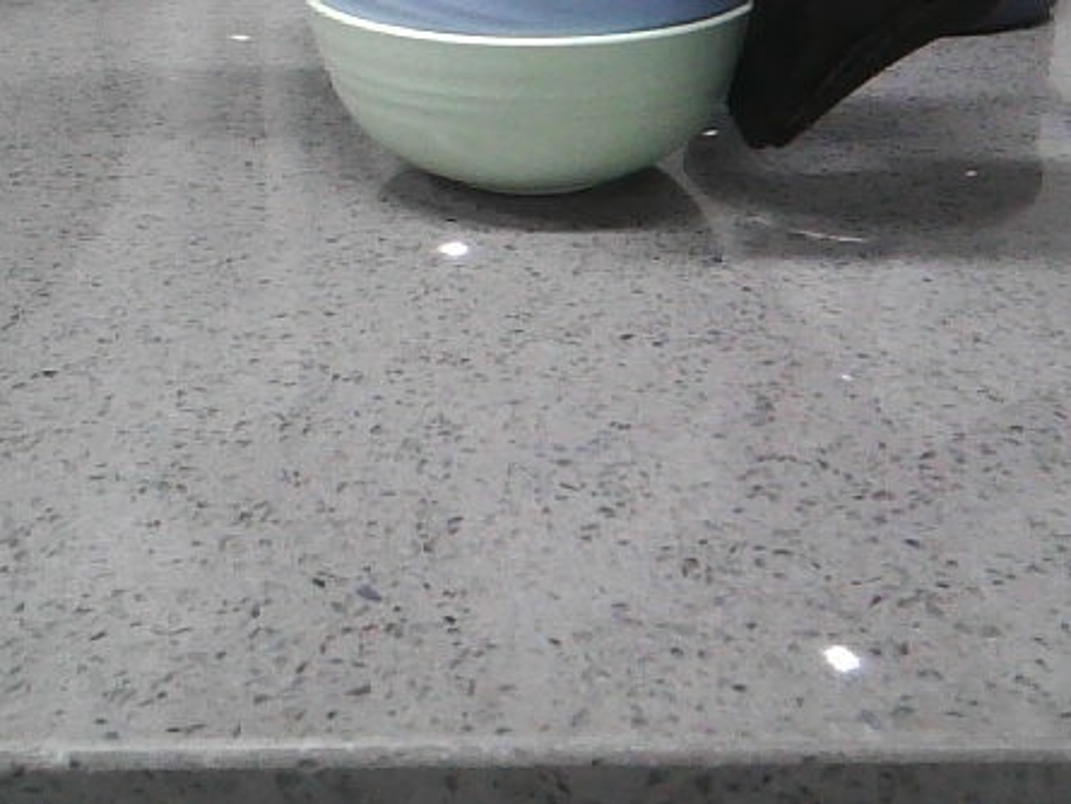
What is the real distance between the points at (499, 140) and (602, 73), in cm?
3.3
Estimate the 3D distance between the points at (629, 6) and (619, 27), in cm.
0.6
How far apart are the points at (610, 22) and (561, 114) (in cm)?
2.6
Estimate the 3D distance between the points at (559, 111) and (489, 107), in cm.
1.8
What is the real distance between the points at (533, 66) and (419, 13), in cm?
3.1
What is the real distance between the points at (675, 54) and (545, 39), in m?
0.035
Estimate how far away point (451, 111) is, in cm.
30.4
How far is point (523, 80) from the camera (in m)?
0.294
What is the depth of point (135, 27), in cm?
76.6
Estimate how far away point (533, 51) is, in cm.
28.9
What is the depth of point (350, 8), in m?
0.307
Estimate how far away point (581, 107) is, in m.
0.300
